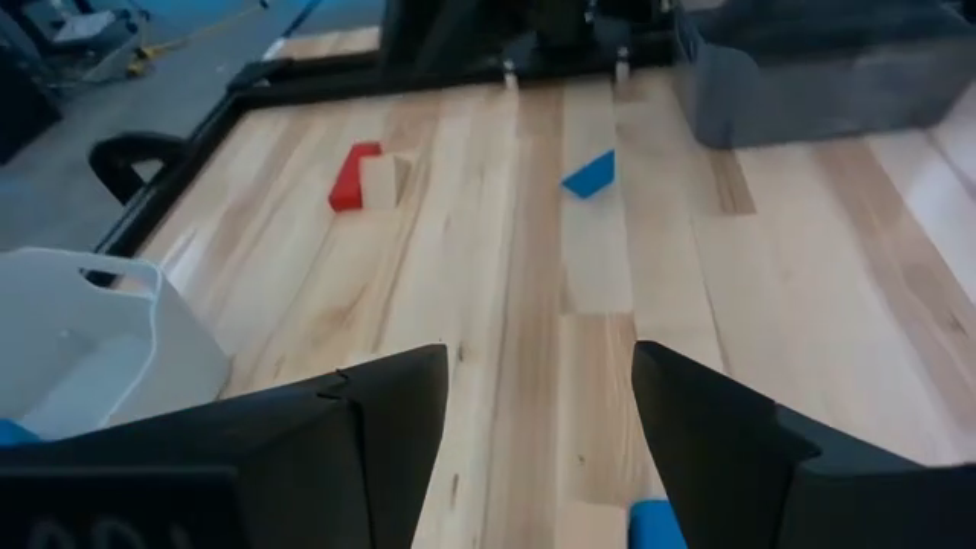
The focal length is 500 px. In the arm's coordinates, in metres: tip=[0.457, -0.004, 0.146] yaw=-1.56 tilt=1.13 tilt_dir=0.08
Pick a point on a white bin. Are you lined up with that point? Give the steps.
White bin: pixel (113, 359)
Going straight down, the gripper lands: below the image
Error right in the image ~ -0.296 m
Error up in the image ~ 0.132 m
Image right, in the arm's axes = (cos(yaw), sin(yaw)) = (cos(-1.56), sin(-1.56)) = (0.011, -1.000)
Image up, in the arm's axes = (-sin(yaw), cos(yaw)) = (1.000, 0.011)
Move = error right * image right + error up * image up = -0.296 * (0.011, -1.000) + 0.132 * (1.000, 0.011) = (0.129, 0.297) m
Target = tip + move = (0.457, -0.004) + (0.129, 0.297) = (0.586, 0.293) m
Distance to move = sqrt(0.129**2 + 0.297**2) = 0.324 m
Lined up (within 0.02 m)? 0.324 >= 0.02, so no
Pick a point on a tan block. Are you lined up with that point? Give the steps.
Tan block: pixel (385, 168)
Going straight down, the gripper lands: below the image
Error right in the image ~ -0.116 m
Error up in the image ~ 0.279 m
Image right, in the arm's axes = (cos(yaw), sin(yaw)) = (cos(-1.56), sin(-1.56)) = (0.011, -1.000)
Image up, in the arm's axes = (-sin(yaw), cos(yaw)) = (1.000, 0.011)
Move = error right * image right + error up * image up = -0.116 * (0.011, -1.000) + 0.279 * (1.000, 0.011) = (0.278, 0.119) m
Target = tip + move = (0.457, -0.004) + (0.278, 0.119) = (0.735, 0.115) m
Distance to move = sqrt(0.278**2 + 0.119**2) = 0.302 m
Lined up (within 0.02 m)? 0.302 >= 0.02, so no
